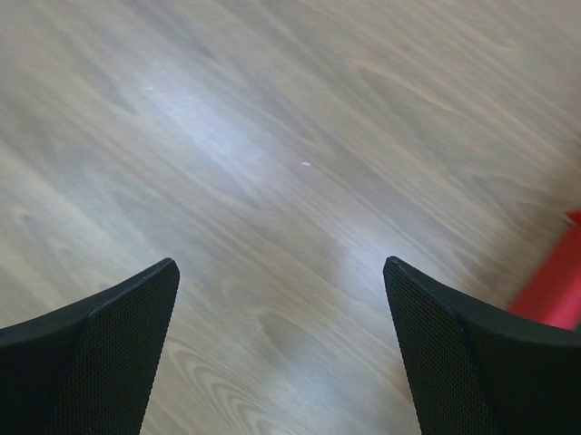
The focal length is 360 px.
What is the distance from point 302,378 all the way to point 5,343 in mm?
253

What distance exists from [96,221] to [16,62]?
16.0 cm

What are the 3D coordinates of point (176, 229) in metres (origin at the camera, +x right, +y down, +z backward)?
(-0.098, 0.009, -0.298)

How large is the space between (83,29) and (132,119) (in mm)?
94

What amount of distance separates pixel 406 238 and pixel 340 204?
0.060 metres

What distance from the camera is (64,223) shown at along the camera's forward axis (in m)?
0.302

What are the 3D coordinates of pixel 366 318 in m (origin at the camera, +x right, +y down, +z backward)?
(0.060, 0.081, -0.289)

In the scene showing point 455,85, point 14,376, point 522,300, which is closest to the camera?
point 14,376

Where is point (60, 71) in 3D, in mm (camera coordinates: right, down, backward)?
(-204, -130, -309)

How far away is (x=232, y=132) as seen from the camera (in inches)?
11.85

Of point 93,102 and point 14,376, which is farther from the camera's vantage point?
point 93,102

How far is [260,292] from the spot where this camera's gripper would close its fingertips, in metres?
0.151

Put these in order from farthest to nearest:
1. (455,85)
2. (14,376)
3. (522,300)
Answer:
(455,85), (522,300), (14,376)

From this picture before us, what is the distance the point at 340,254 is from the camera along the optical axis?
293 mm

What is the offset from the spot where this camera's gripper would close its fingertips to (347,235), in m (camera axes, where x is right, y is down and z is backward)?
(0.051, -0.007, -0.144)

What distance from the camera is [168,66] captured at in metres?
0.306

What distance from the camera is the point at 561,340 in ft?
0.207

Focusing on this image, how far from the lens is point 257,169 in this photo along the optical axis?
0.299 metres

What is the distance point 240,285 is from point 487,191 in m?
0.218

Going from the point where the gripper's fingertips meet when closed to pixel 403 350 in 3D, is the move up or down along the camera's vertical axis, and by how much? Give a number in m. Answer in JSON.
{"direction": "down", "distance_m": 0.027}

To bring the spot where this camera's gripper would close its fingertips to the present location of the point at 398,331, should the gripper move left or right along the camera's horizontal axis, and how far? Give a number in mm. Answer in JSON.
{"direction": "right", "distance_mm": 45}

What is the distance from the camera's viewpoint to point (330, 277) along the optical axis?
29.2 cm

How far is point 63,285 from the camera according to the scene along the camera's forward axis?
29.9 centimetres

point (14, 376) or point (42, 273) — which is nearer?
point (14, 376)

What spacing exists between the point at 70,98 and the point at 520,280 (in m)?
0.410

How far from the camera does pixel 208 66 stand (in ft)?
1.000

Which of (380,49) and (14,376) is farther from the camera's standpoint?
(380,49)
